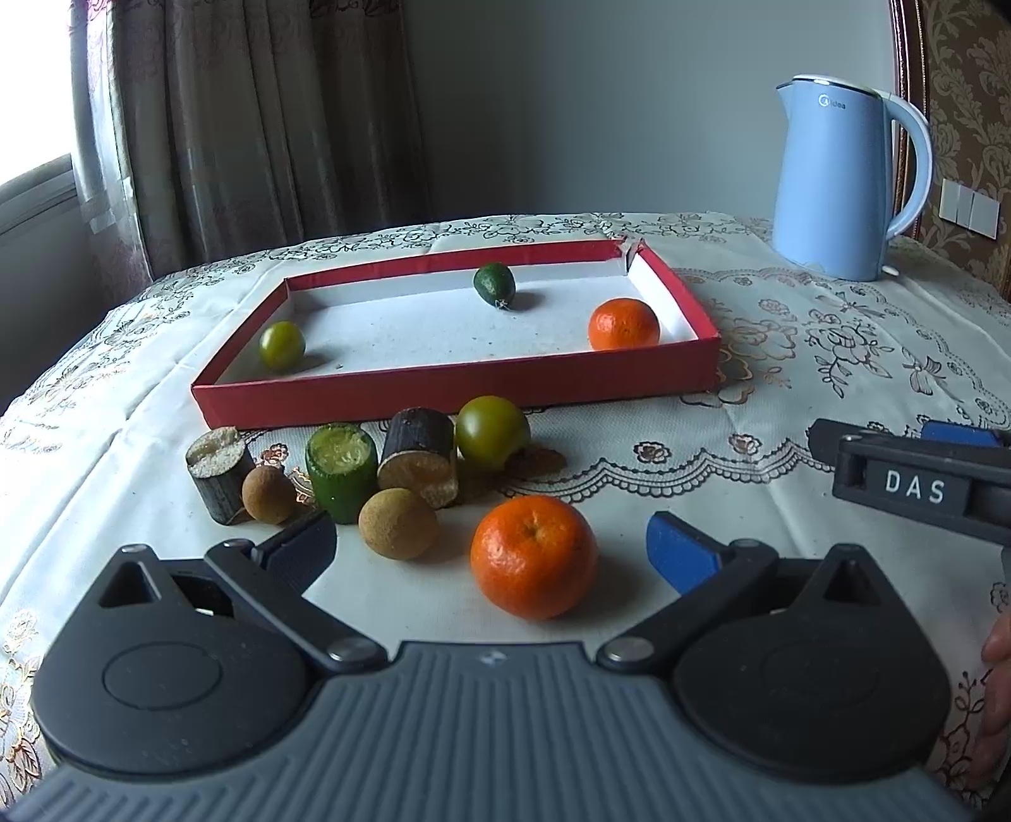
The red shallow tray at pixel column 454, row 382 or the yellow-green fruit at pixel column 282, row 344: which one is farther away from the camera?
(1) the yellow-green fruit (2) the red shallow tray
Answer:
(1) the yellow-green fruit
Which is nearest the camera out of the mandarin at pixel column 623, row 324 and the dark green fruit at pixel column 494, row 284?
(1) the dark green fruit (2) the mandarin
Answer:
(2) the mandarin
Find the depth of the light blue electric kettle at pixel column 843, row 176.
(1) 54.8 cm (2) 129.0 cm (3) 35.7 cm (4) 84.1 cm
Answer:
(3) 35.7 cm
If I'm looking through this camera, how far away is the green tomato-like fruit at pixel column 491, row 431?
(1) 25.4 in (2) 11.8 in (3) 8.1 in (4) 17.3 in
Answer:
(3) 8.1 in
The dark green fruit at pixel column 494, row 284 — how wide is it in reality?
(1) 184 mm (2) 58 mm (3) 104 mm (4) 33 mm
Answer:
(4) 33 mm
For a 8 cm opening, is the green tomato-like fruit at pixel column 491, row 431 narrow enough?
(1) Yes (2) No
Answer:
(1) Yes
